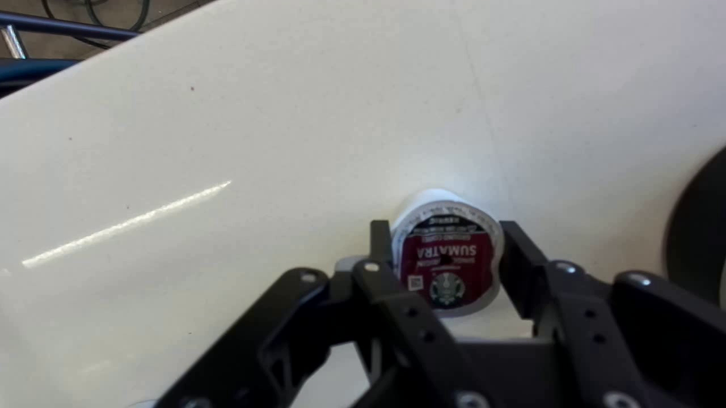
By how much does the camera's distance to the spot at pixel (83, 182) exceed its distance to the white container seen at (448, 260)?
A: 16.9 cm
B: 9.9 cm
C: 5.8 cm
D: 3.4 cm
D: 3.4 cm
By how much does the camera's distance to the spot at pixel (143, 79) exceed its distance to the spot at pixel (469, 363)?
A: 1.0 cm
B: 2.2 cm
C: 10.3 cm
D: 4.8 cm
C: 10.3 cm
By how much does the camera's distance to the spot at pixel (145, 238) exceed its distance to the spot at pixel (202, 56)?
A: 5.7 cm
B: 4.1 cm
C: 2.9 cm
C: 2.9 cm
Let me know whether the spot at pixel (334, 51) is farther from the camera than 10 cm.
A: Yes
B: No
A: Yes
